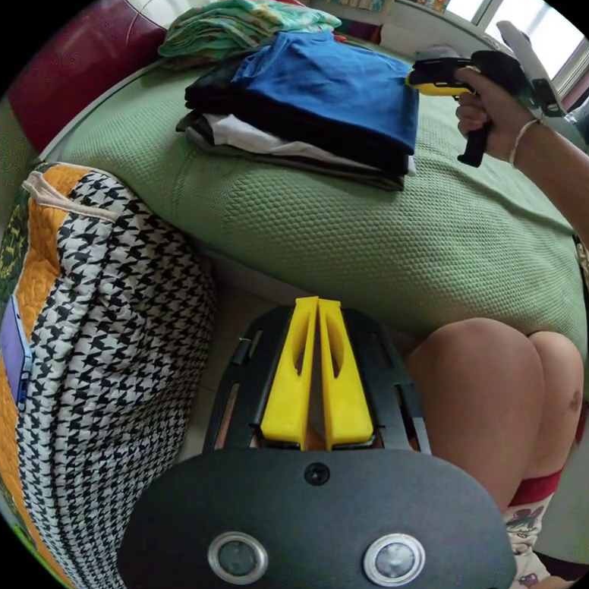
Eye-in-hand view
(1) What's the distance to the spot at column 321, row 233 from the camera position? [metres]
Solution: It's about 0.245 m away.
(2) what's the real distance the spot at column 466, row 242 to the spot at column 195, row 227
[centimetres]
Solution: About 39.1 cm, straight-line.
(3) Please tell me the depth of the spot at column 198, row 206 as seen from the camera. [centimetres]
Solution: Its depth is about 25.4 cm.
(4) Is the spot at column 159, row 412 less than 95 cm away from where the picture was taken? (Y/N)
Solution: Y
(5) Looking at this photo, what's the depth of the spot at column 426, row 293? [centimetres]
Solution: Approximately 24.2 cm.
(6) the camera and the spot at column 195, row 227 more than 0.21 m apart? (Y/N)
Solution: Y
